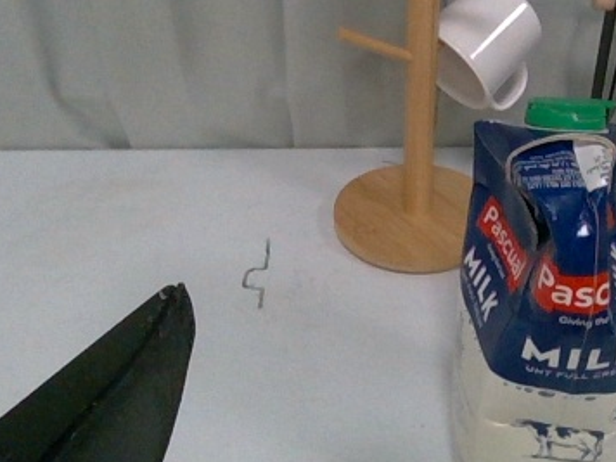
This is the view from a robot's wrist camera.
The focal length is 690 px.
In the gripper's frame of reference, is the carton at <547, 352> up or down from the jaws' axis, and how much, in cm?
11.8 down
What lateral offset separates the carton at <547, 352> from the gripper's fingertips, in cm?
4.4 to the right
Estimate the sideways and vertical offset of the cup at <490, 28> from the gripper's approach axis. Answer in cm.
5.2 to the right, 9.2 down
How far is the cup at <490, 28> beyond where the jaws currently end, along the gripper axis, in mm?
358
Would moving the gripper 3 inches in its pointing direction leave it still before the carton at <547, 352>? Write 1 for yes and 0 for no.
1
